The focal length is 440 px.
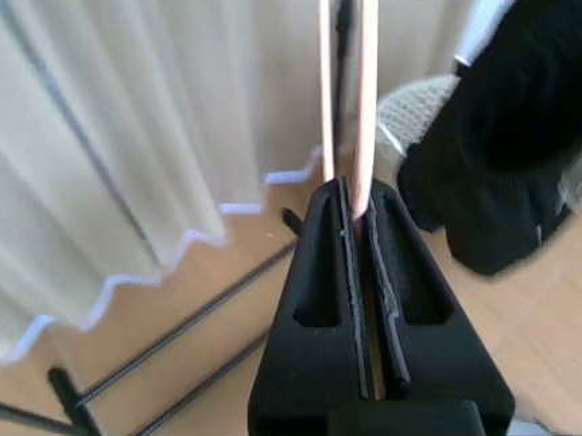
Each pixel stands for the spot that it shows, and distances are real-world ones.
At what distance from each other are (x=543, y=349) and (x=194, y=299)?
0.97m

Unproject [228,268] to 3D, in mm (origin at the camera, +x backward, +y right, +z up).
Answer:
(-1320, -181, -147)

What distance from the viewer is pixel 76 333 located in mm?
1240

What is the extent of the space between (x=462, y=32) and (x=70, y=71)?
127.1cm

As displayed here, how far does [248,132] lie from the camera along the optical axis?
43.77 inches

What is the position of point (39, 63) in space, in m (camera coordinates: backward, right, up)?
(-0.692, -0.381, 0.235)

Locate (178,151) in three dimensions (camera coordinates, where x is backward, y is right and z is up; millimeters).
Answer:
(-998, -247, 150)

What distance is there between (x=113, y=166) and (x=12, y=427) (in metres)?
0.71

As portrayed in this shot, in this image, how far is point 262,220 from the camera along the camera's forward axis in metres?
1.41

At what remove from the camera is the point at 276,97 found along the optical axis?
118.5 cm

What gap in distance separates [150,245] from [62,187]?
0.30m

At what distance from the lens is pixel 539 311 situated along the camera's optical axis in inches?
47.30

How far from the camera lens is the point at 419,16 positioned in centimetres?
130.2

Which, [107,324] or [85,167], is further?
[107,324]

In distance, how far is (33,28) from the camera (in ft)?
2.13

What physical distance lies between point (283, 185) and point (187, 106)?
0.54m

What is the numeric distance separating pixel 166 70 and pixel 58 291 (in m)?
0.61

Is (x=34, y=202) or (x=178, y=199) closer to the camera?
(x=34, y=202)

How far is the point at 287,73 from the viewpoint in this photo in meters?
1.11

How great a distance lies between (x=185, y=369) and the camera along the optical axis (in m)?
1.17

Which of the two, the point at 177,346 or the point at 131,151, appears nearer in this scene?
the point at 131,151
